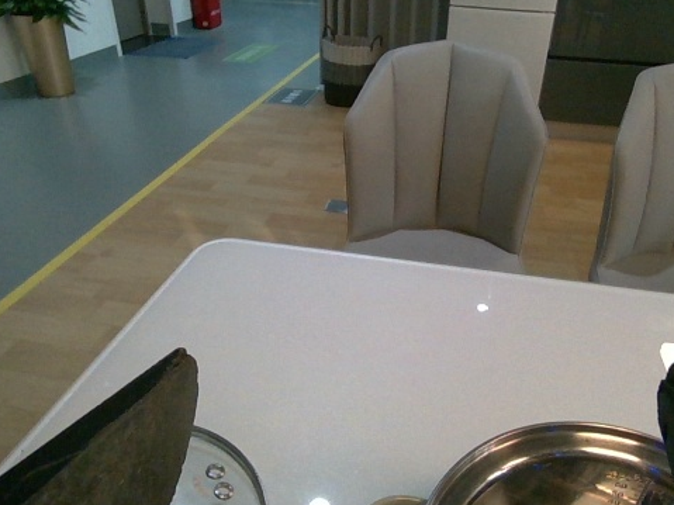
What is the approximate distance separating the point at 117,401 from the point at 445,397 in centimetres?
54.9

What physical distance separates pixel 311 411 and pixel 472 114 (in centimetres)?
98.4

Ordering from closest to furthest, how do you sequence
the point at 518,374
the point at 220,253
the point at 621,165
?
the point at 518,374 → the point at 220,253 → the point at 621,165

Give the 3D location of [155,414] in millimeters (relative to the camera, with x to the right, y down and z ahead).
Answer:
(-27, 24, 84)

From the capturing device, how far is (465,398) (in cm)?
59.4

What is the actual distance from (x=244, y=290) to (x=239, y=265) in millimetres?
66

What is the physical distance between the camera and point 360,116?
1330mm

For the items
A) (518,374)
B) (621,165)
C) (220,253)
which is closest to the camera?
(518,374)

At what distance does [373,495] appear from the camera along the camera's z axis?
495 millimetres

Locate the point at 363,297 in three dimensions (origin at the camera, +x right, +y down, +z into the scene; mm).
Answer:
(37, 60, 753)

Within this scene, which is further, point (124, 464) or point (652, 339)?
point (652, 339)

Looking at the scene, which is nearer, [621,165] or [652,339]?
[652,339]

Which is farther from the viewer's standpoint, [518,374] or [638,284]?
[638,284]

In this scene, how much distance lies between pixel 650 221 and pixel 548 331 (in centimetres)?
81.3

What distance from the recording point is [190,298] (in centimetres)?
75.4

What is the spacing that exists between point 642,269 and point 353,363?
98.3cm

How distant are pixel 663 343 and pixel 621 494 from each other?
1.198 feet

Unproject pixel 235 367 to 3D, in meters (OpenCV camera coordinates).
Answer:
(-0.113, 0.130, 0.643)

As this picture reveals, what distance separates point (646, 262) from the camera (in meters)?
1.337

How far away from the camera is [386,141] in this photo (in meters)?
1.392

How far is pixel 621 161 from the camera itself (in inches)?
47.80

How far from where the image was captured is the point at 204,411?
1.920 ft

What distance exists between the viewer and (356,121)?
4.358ft
